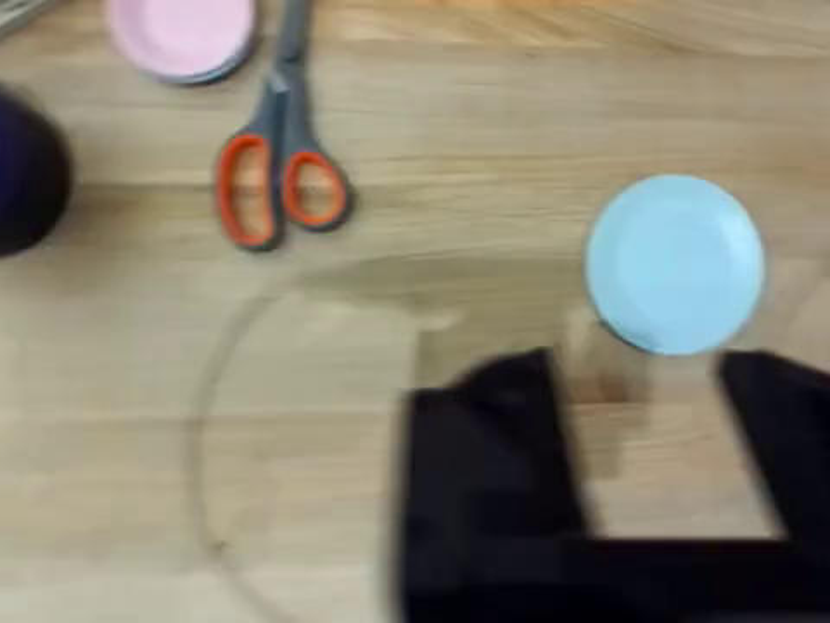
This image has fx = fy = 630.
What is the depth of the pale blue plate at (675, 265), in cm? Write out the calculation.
True span ≈ 11.5 cm
Opposite edges: (675, 173), (675, 355)
Span in the image = 355 - 173 = 182 px
Distance = focal length * true span / span in the image = 630 * 11.5 / 182 = 39.8 cm
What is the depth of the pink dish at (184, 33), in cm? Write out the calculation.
True span ≈ 7.7 cm
Opposite edges: (114, 42), (253, 42)
Span in the image = 253 - 114 = 139 px
Distance = focal length * true span / span in the image = 630 * 7.7 / 139 = 34.9 cm
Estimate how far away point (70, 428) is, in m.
0.37
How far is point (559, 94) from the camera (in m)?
0.40
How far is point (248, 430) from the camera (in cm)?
37.6
